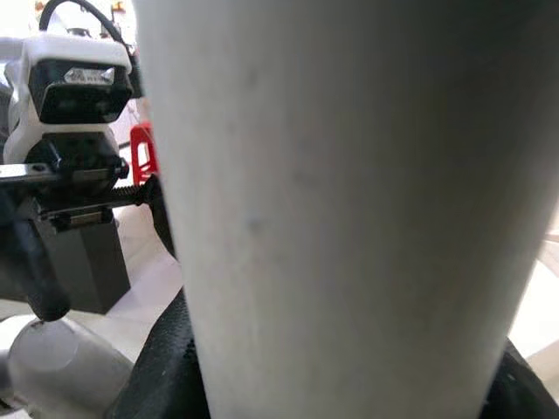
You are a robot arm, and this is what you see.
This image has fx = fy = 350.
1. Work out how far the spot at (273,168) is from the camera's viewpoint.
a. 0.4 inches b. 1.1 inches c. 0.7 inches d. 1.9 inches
d. 1.9 inches
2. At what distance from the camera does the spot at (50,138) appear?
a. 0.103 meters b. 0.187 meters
b. 0.187 meters
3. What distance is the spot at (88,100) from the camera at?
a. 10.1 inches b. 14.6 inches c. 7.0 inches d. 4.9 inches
c. 7.0 inches
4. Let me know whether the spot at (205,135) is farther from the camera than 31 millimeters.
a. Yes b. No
a. Yes
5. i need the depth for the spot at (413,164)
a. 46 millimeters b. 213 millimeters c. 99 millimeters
a. 46 millimeters
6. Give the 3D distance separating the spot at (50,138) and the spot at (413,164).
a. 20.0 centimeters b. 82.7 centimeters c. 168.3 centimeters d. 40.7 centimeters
a. 20.0 centimeters
